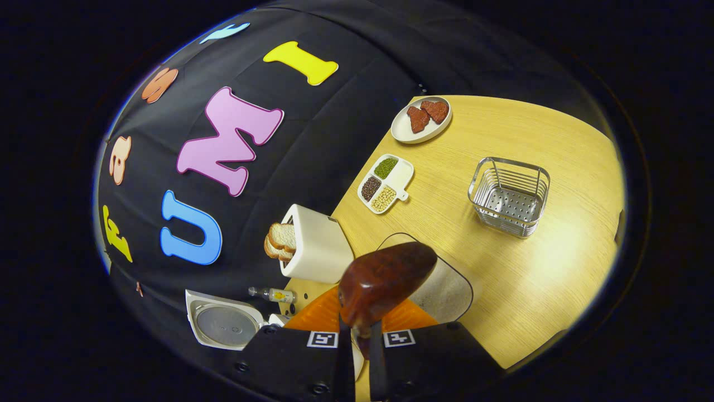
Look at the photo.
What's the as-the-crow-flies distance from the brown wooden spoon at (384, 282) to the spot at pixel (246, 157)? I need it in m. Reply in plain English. A string stretched from the brown wooden spoon at (384, 282) to the spot at pixel (246, 157) would measure 0.614 metres.
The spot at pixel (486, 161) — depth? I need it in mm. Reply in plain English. The spot at pixel (486, 161) lies at roughly 192 millimetres from the camera.
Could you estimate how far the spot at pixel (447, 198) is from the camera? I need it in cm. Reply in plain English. The z-distance from the camera to the spot at pixel (447, 198) is 31.6 centimetres.
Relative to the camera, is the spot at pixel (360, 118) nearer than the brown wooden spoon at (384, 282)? No.
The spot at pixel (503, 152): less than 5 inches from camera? No.
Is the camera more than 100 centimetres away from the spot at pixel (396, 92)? No.
